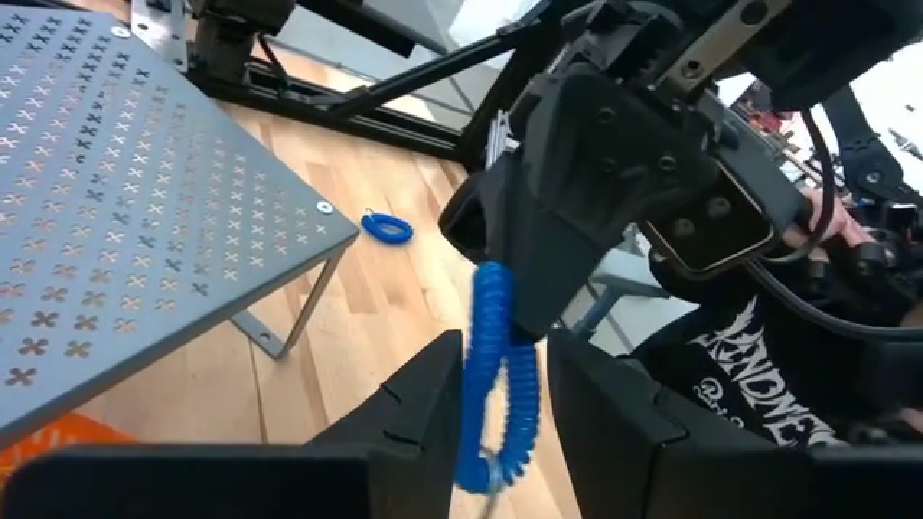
Question: Please report the distance between the fingertips and the orange bin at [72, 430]. Answer in inches.
Answer: 8.6

